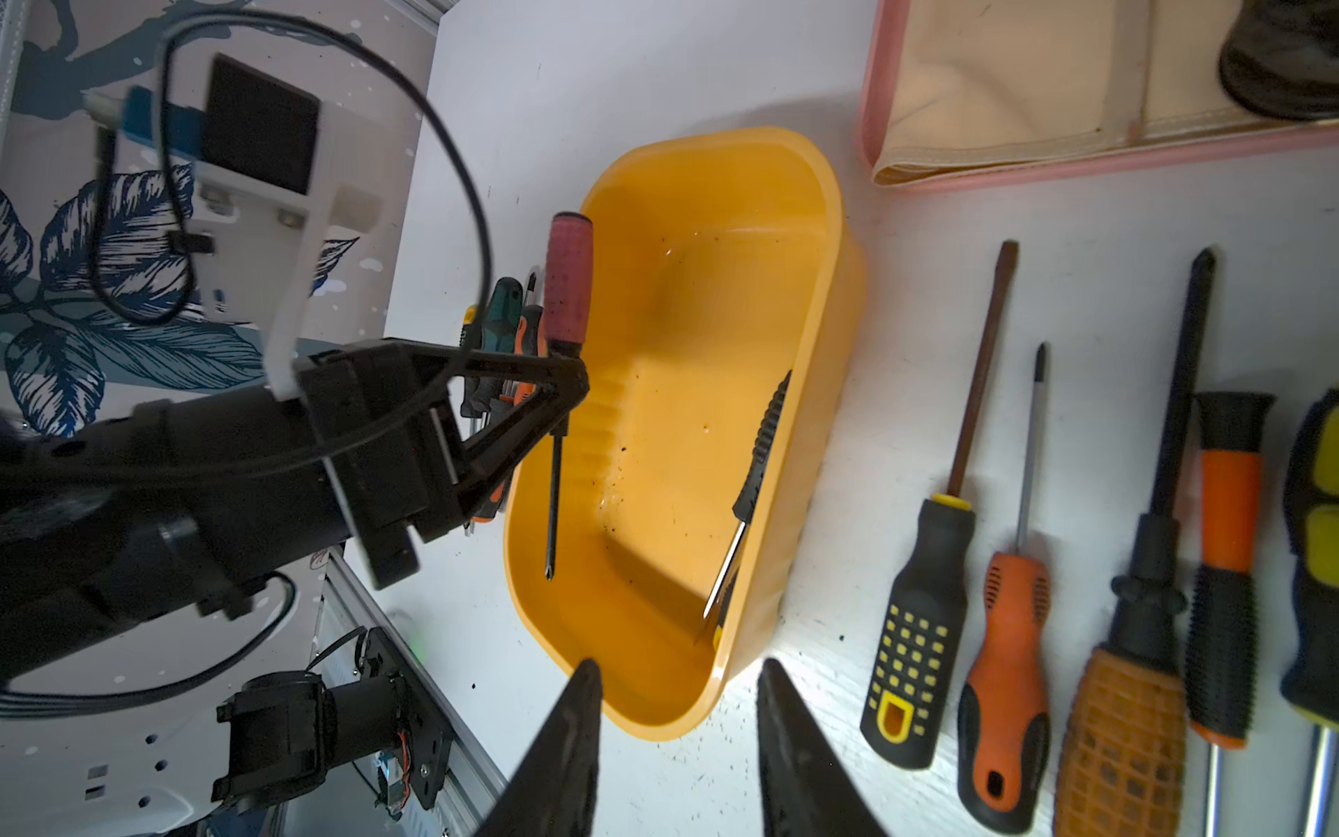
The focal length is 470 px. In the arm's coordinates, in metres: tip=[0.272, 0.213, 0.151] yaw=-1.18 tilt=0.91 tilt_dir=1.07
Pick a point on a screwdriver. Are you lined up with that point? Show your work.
Screwdriver: pixel (927, 600)
Going straight down, the gripper lands at: (880, 597)
Gap right in the picture ≈ 0.023 m
Gap up in the picture ≈ 0.004 m
Picture right, in the arm's axes = (cos(yaw), sin(yaw)) = (cos(-1.18), sin(-1.18)) = (0.381, -0.925)
Picture up, in the arm's axes = (-sin(yaw), cos(yaw)) = (0.925, 0.381)
Move = gap right · picture right + gap up · picture up = 0.023 · (0.381, -0.925) + 0.004 · (0.925, 0.381) = (0.012, -0.020) m
New position = tip + move = (0.272, 0.213) + (0.012, -0.020) = (0.284, 0.193) m
Distance to move = √(0.012² + (-0.020)²) = 0.023 m
Lined up (within 0.02 m)? 0.023 ≥ 0.02, so no
